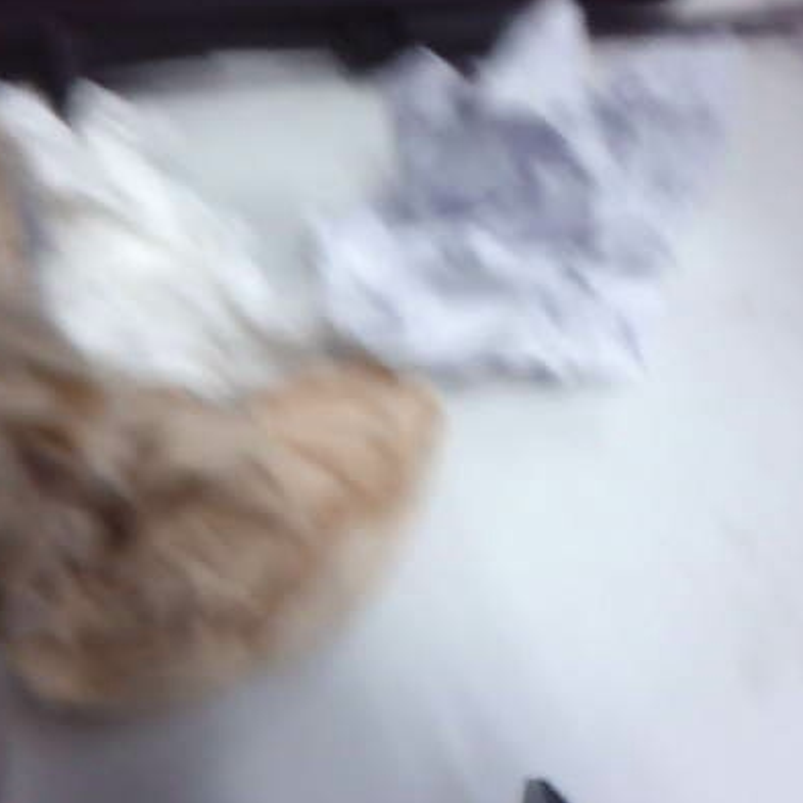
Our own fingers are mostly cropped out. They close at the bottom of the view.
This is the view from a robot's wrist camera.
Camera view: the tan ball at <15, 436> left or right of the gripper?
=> Left
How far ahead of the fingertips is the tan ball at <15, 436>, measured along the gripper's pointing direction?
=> About 0.022 meters
